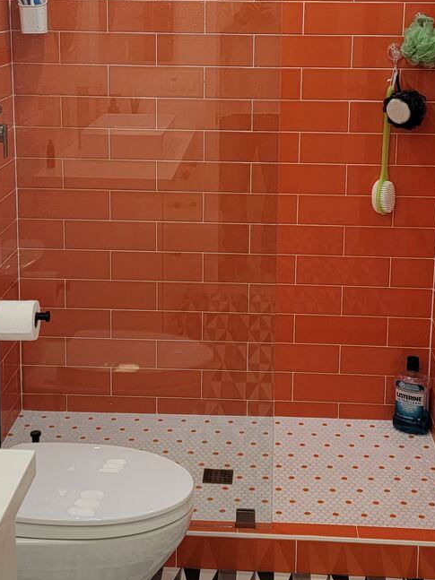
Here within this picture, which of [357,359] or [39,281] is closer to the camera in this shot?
[39,281]

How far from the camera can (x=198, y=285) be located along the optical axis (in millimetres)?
2795

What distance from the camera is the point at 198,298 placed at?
2807 mm

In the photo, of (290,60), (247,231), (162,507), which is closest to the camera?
(162,507)

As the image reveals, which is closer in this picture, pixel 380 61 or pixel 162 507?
pixel 162 507

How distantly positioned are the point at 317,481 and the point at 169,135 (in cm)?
128

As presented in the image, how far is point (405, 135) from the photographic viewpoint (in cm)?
333

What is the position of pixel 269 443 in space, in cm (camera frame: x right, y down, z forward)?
(16, 46, 290)

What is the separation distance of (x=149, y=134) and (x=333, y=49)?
37.8 inches

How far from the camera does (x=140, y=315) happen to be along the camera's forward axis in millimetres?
2835

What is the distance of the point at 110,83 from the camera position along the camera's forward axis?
2594mm

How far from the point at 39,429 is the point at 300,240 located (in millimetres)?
1193

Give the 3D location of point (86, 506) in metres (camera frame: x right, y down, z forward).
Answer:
(-0.31, 0.51, 2.28)

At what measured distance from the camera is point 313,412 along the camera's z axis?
3.65 metres

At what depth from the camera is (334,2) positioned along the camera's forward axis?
10.5 feet

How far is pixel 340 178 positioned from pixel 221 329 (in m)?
0.90

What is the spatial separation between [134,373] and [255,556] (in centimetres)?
64

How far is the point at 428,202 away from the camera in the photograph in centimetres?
340

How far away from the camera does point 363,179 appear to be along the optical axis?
11.1 feet

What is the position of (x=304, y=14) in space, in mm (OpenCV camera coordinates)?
(313, -991, 3235)

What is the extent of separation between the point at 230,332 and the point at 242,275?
0.18 meters

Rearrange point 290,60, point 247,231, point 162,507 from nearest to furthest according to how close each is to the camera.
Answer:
point 162,507, point 247,231, point 290,60

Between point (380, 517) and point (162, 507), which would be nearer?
point (162, 507)
